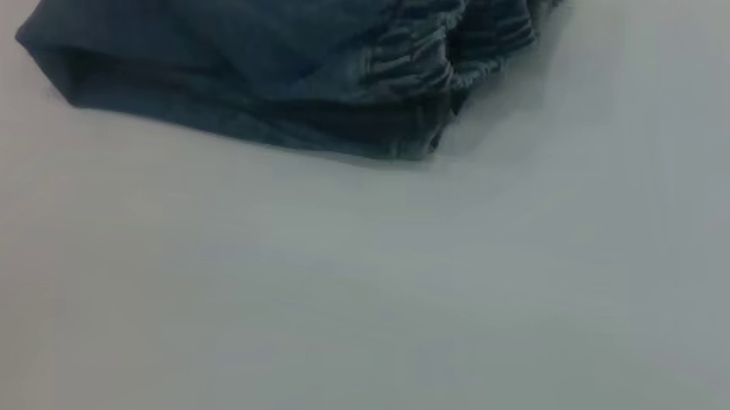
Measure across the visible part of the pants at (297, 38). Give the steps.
Actual size ≈ 28.0 cm
Opposite edges: (17, 38), (536, 38)
Size in the image = 536 - 17 = 519 px
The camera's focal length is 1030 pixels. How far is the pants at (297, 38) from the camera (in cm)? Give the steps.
Depth = focal length · actual size / size in the image = 1030 · 28.0 / 519 = 55.6 cm
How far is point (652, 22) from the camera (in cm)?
61.0
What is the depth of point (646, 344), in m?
0.486
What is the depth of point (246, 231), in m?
0.529
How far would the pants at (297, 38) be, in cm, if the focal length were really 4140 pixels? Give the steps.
Depth = focal length · actual size / size in the image = 4140 · 28.0 / 519 = 223.4 cm
